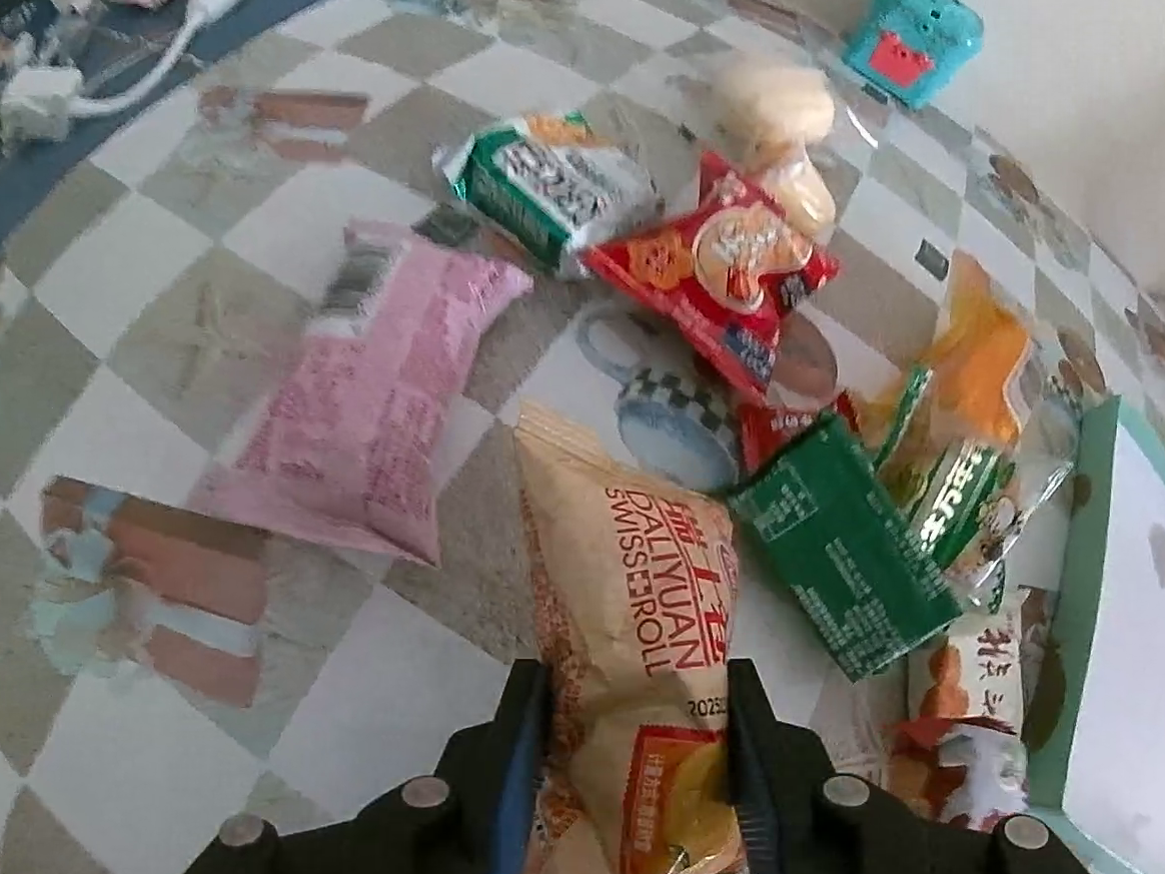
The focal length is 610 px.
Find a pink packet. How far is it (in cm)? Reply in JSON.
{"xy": [337, 458], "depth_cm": 13.4}
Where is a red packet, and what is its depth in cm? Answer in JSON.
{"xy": [727, 272], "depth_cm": 18.4}
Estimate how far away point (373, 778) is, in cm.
14.5
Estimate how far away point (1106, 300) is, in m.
0.351
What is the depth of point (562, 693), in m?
0.105
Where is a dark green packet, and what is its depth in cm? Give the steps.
Pixel: (877, 598)
Opposite edges: (790, 586), (898, 512)
Apparent size = √((898 − 790)² + (586 − 512)²) = 131 px
Real size ≈ 3.9 cm
Distance from the camera = focal length × real size ÷ apparent size = 610 × 3.9 ÷ 131 = 18.2 cm
